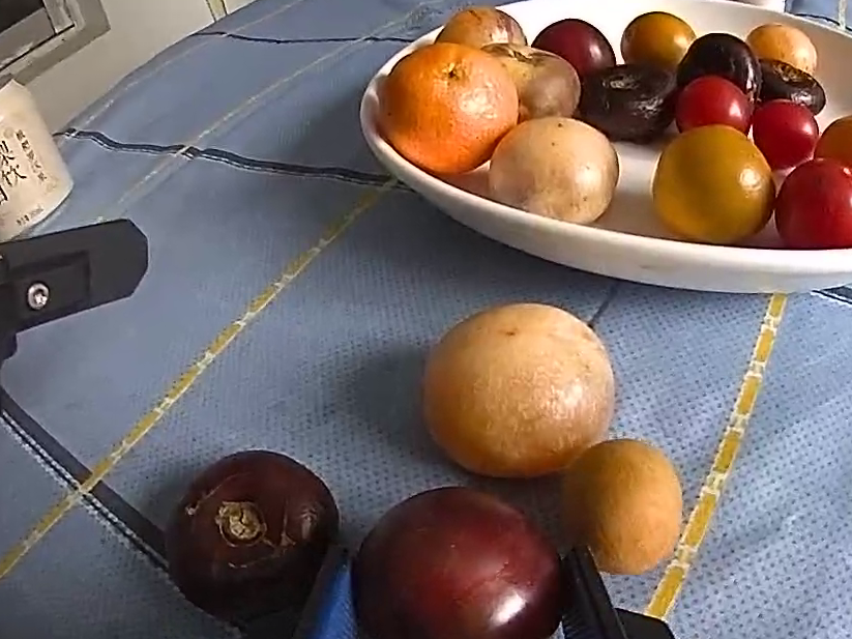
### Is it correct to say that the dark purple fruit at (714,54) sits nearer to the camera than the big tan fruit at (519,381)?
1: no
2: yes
1

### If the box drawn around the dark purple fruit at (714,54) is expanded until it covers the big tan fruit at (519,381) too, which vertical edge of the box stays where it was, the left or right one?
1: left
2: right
2

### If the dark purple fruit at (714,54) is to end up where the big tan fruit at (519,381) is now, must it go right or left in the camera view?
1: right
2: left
2

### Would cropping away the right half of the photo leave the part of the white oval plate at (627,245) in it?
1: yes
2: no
2

